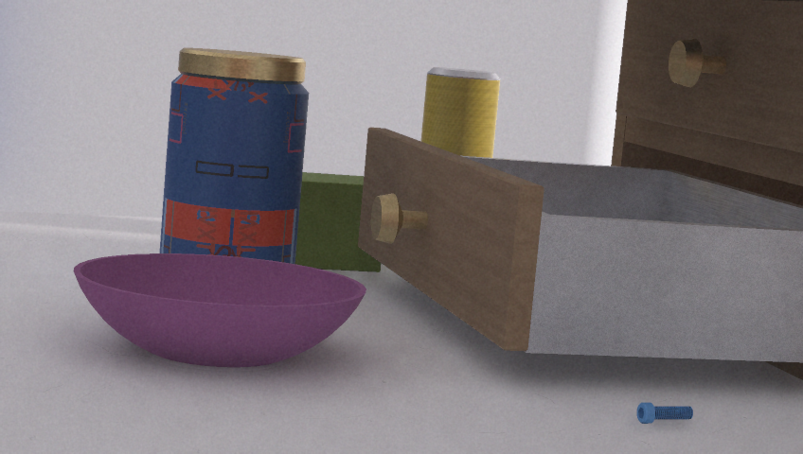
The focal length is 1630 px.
**Question:** Which lies at the greater depth: the block at (331, 223) or the bowl at (213, 323)?
**Answer:** the block

**Question:** From the camera's viewpoint, is the jar at (235, 155) closer in than the bolt at (662, 412)? (Y/N)
**Answer:** N

**Question:** Any idea how far the block at (331, 223) is from the jar at (235, 155)? Use centimetres.
**Answer:** about 15.5 centimeters

**Question:** Estimate depth: pixel (802, 188). Use centimetres.
**Answer:** about 113.6 centimeters

